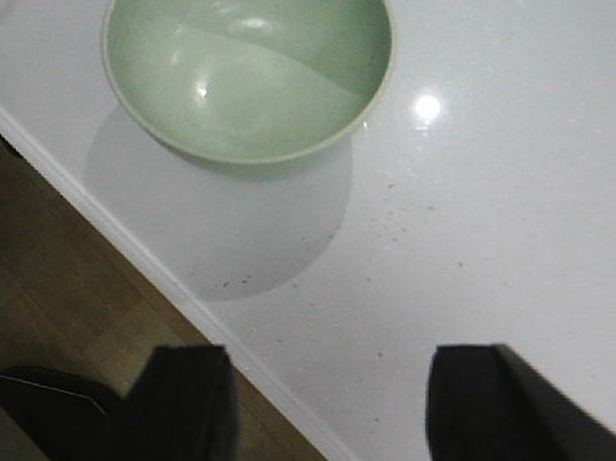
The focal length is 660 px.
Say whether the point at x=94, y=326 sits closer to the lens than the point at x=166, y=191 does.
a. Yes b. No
b. No
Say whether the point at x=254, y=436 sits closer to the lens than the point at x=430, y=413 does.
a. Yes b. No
b. No
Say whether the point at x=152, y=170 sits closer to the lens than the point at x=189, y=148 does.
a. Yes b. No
b. No
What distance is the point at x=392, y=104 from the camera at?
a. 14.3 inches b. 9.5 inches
a. 14.3 inches
